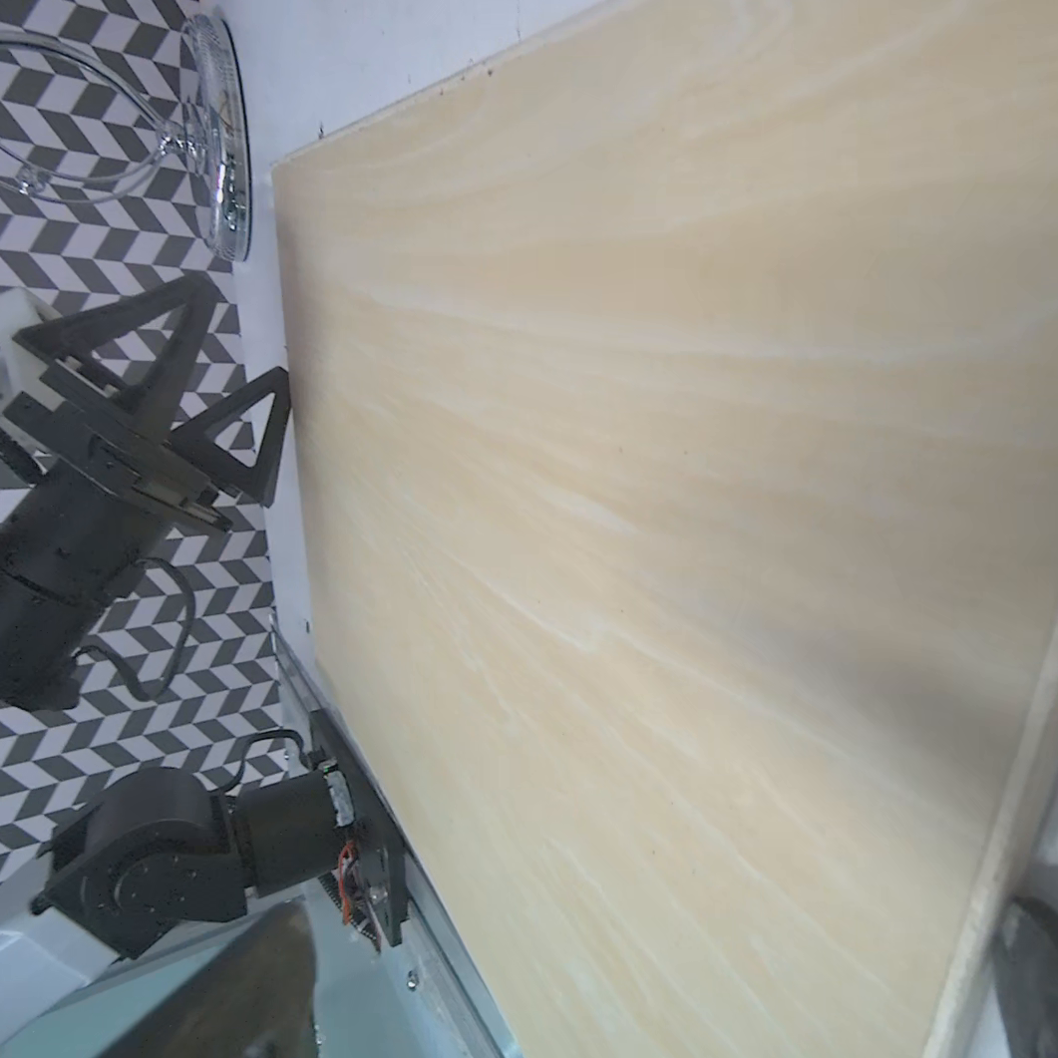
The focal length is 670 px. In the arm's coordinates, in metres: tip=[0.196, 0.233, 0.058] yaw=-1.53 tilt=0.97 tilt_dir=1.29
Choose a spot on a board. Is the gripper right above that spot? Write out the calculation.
Board: at (746, 295)
Where the gripper would land: (809, 816)
Error right in the picture ≈ -0.017 m
Error up in the picture ≈ 0.085 m
Picture right, in the arm's axes = (cos(yaw), sin(yaw)) = (cos(-1.53), sin(-1.53)) = (0.041, -0.999)
Picture up, in the arm's axes = (-sin(yaw), cos(yaw)) = (0.999, 0.041)
Move = error right * picture right + error up * picture up = -0.017 * (0.041, -0.999) + 0.085 * (0.999, 0.041) = (0.084, 0.020) m
Target = tip + move = (0.196, 0.233) + (0.084, 0.020) = (0.280, 0.253) m
Length of the move = sqrt(0.084^2 + 0.020^2) = 0.086 m
Lined up (within 0.02 m)? 0.086 >= 0.02, so no
